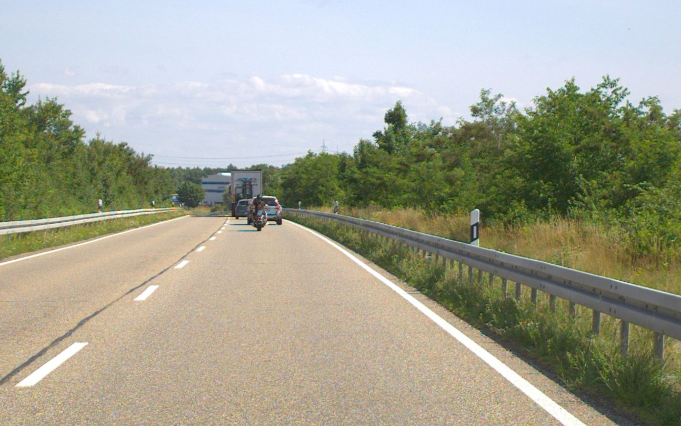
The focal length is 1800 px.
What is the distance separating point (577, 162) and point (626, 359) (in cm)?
4055

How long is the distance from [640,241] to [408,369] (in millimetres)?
21301

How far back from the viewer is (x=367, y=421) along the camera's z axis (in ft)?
38.8

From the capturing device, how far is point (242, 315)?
21.8m

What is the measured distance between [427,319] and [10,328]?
4882 millimetres

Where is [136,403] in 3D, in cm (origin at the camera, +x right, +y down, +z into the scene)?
(-146, 135, 1289)

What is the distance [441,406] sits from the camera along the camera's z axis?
12685 mm

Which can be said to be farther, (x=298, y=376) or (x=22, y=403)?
(x=298, y=376)

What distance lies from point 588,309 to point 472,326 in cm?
249

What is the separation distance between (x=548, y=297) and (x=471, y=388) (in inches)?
259

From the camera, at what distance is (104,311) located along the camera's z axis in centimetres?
2265

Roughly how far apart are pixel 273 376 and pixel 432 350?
112 inches

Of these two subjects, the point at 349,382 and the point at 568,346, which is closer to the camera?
the point at 349,382

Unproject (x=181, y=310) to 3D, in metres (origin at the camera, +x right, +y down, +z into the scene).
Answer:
(-2.02, 1.22, 22.81)

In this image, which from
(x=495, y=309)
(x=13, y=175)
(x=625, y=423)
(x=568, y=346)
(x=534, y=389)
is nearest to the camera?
(x=625, y=423)

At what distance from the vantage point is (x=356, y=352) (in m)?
17.0

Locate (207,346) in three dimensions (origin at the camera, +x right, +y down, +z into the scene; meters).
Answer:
(-1.30, 1.29, 17.60)

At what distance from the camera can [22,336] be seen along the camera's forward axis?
1876 centimetres

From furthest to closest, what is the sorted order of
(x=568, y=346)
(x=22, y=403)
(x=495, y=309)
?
(x=495, y=309) → (x=568, y=346) → (x=22, y=403)

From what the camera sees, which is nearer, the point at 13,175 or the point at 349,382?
the point at 349,382

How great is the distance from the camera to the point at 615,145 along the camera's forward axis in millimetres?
46913

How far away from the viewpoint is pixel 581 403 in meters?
12.9

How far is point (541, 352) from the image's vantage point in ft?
54.1
